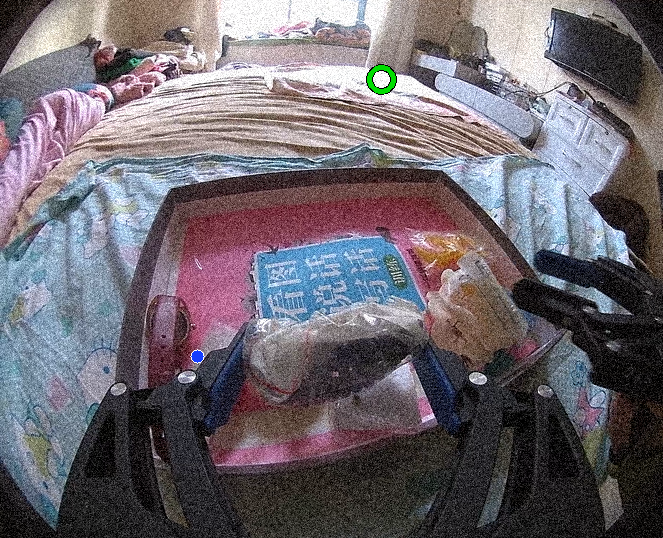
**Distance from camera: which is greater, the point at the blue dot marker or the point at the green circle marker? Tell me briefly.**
Looks like the point at the green circle marker.

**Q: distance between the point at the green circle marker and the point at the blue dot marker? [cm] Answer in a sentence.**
I get 130.1 centimetres.

